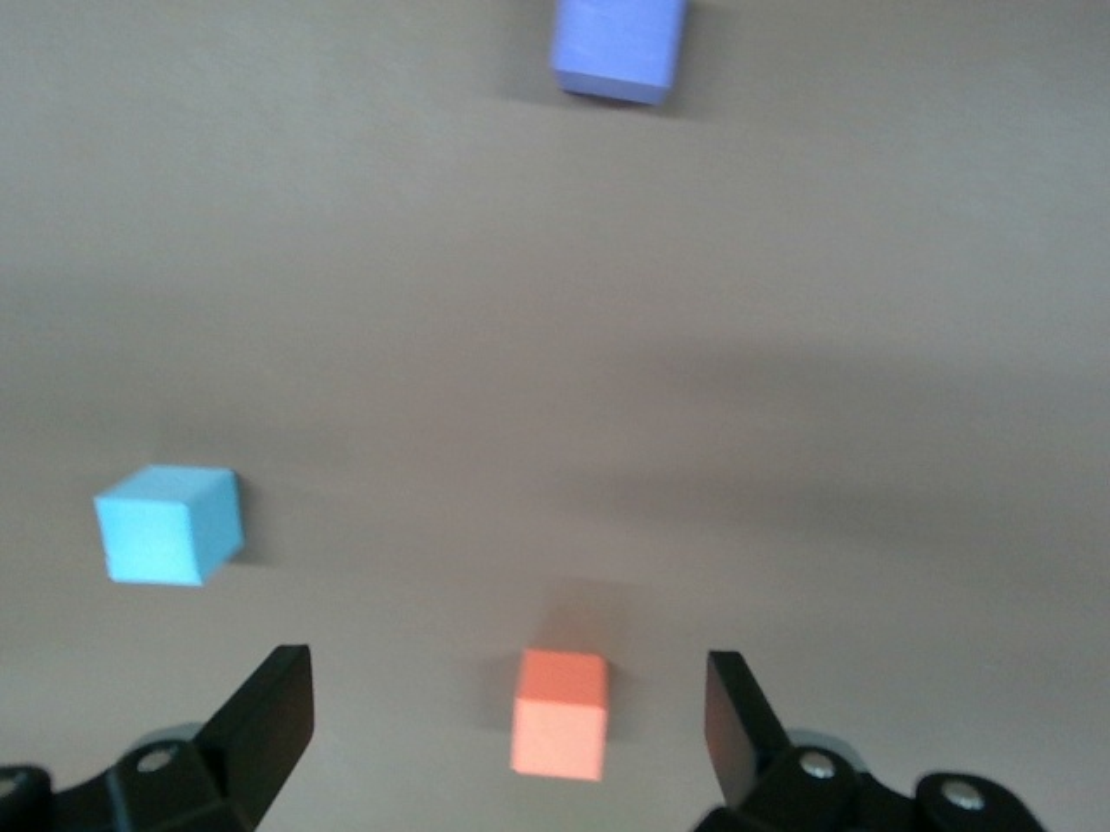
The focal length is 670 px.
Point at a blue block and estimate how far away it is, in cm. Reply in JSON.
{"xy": [170, 524], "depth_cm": 43.2}
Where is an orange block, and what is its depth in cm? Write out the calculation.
Position in the image: (561, 715)
Edge pixels: (516, 711), (606, 718)
Size in pixels = sqrt((606 - 516)^2 + (718 - 711)^2) = 90 px
True size ≈ 6.3 cm
Distance = focal length * true size / size in pixels = 670 * 6.3 / 90 = 46.9 cm
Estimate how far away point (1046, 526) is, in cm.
46.7
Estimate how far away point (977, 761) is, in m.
0.529
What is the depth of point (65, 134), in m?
0.419
